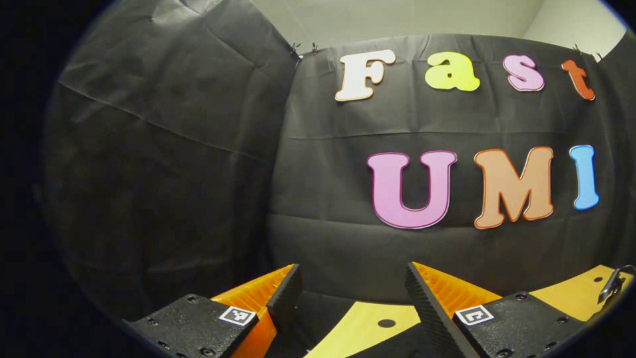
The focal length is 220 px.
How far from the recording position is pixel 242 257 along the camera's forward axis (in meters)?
0.686

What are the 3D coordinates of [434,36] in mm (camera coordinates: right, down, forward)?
(517, -767, 662)

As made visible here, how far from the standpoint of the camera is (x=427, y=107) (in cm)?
65.9

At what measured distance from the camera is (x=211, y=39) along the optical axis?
1.526 ft

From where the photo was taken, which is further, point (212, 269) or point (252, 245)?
point (252, 245)

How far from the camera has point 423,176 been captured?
0.637 m

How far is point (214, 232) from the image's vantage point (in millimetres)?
577

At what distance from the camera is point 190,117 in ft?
1.589

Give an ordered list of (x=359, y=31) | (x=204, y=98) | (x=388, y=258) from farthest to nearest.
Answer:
(x=359, y=31) > (x=388, y=258) > (x=204, y=98)

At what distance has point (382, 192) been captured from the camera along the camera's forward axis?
0.696 meters

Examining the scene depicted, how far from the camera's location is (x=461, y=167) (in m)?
0.572

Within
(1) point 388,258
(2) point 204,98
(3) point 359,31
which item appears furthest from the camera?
(3) point 359,31

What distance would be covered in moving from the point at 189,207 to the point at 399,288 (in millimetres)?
716

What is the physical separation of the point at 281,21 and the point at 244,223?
2136 millimetres

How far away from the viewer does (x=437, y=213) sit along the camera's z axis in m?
0.596

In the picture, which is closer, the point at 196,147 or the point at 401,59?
the point at 196,147

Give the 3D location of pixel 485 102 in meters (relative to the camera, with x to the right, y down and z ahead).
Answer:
(0.599, -0.313, 0.541)

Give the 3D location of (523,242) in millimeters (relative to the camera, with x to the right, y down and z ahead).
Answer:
(667, 274, 425)

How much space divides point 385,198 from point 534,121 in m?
0.668

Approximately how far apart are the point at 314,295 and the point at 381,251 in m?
0.354

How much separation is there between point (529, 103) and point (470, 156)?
38.2cm

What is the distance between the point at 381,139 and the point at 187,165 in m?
0.647

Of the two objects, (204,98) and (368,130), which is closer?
(204,98)
